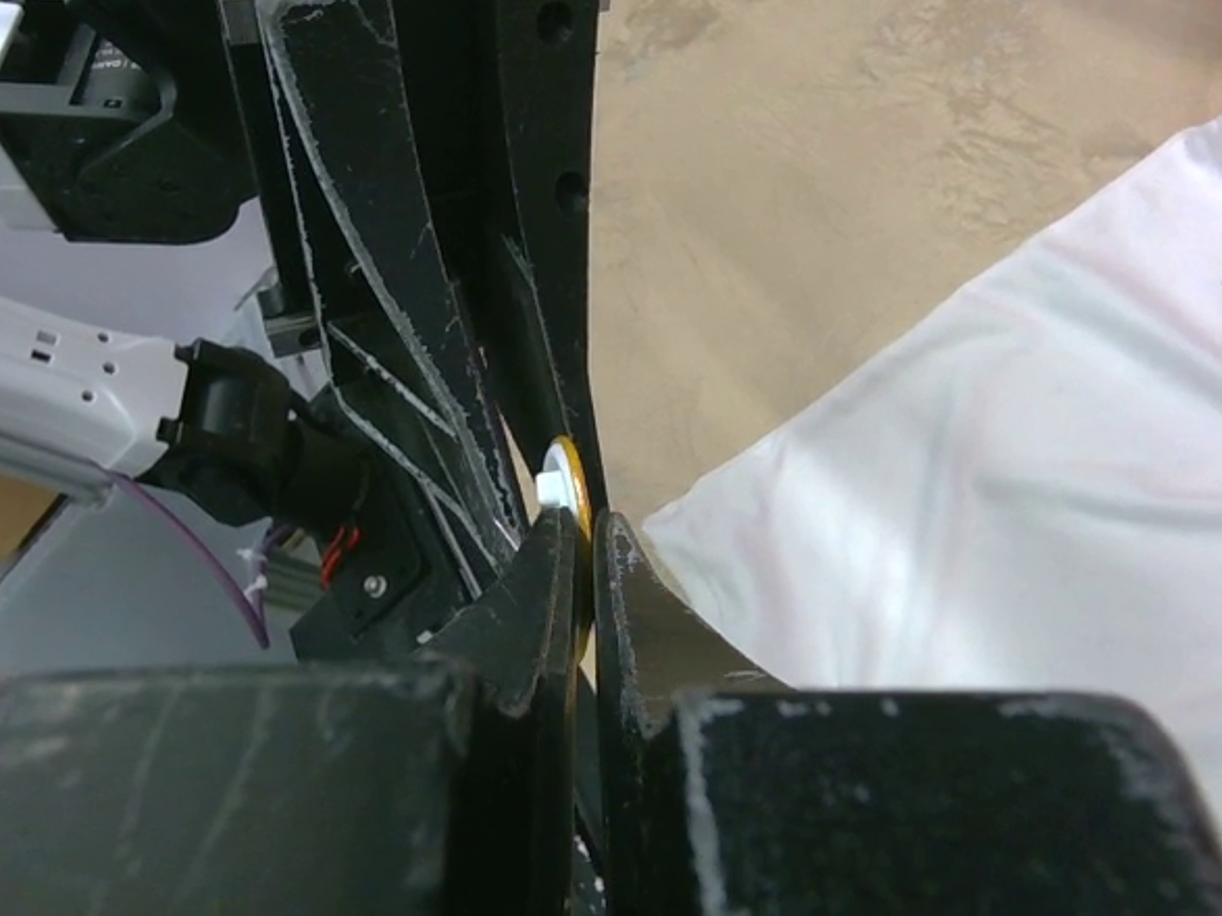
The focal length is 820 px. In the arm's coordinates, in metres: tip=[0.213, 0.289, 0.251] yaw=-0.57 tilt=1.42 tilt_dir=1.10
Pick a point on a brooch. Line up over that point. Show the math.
Brooch: pixel (567, 475)
Going straight down, the gripper lands at: (916, 717)
Offset right in the picture: about -0.006 m
Offset up in the picture: about 0.013 m
Picture right, in the arm's axes = (cos(yaw), sin(yaw)) = (cos(-0.57), sin(-0.57)) = (0.842, -0.540)
Picture up, in the arm's axes = (-sin(yaw), cos(yaw)) = (0.540, 0.842)
Move = offset right * picture right + offset up * picture up = -0.006 * (0.842, -0.540) + 0.013 * (0.540, 0.842) = (0.002, 0.014) m
Target = tip + move = (0.213, 0.289) + (0.002, 0.014) = (0.215, 0.303) m
Length of the move = sqrt(0.002^2 + 0.014^2) = 0.014 m
Lined up before the move (within 0.02 m)? 0.014 < 0.02, so yes
